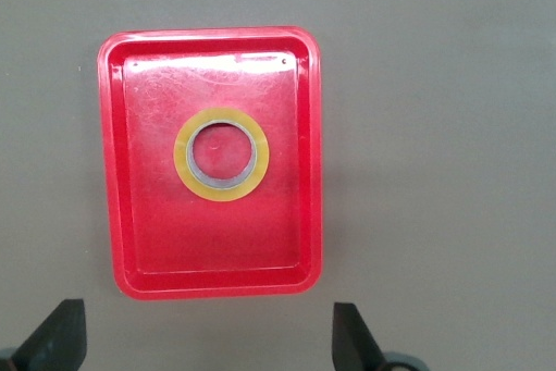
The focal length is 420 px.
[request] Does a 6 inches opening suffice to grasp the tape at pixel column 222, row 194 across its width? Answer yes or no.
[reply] Yes
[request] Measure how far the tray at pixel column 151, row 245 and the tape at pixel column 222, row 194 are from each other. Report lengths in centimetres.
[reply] Roughly 13.3 centimetres
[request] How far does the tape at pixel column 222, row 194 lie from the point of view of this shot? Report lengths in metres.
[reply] Roughly 0.502 metres
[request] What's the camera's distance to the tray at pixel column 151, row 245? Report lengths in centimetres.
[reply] Roughly 55.8 centimetres
